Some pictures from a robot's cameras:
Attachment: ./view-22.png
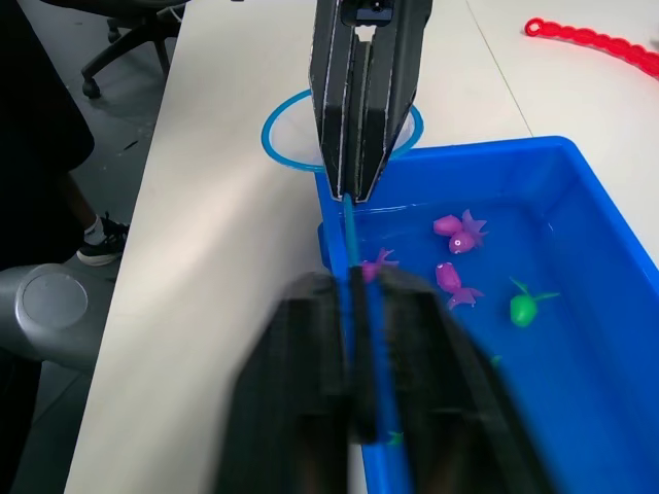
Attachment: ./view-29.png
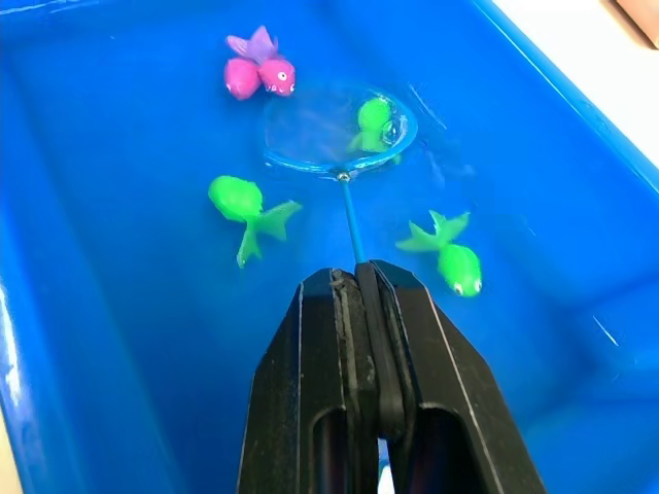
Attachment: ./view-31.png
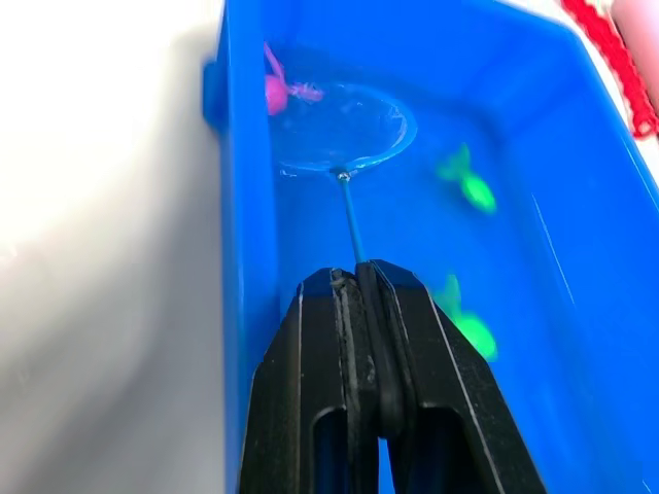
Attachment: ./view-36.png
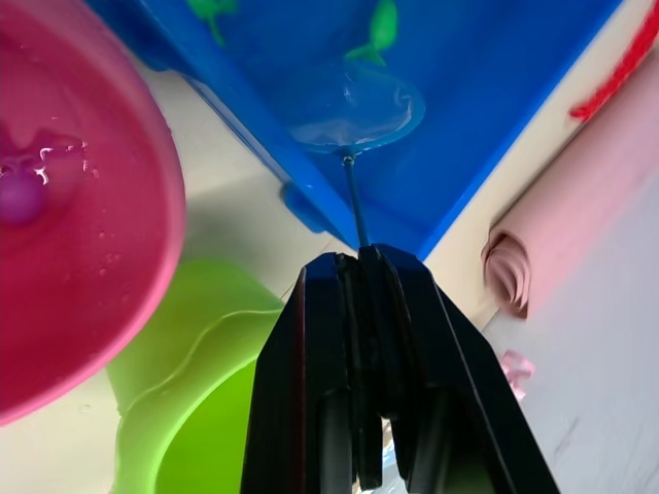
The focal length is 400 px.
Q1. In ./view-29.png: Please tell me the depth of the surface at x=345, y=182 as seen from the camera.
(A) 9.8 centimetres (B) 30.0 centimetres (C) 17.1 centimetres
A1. C

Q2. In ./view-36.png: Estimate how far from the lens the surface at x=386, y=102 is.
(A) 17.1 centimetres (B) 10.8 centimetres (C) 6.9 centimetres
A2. A

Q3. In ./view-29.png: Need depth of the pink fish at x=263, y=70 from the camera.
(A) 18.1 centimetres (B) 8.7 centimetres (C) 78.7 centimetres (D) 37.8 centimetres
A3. A

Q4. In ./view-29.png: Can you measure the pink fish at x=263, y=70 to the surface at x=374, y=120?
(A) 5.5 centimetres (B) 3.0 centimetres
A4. A

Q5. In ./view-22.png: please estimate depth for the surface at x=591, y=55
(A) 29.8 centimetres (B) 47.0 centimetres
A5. B

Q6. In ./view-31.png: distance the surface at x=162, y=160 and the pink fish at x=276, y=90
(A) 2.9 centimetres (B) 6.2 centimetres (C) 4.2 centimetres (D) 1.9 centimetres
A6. B

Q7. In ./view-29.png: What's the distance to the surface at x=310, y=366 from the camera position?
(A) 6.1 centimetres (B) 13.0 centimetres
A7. A

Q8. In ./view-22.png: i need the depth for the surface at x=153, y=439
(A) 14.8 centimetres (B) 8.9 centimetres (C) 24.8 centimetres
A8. C

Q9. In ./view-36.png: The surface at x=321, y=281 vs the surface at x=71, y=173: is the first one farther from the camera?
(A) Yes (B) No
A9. B

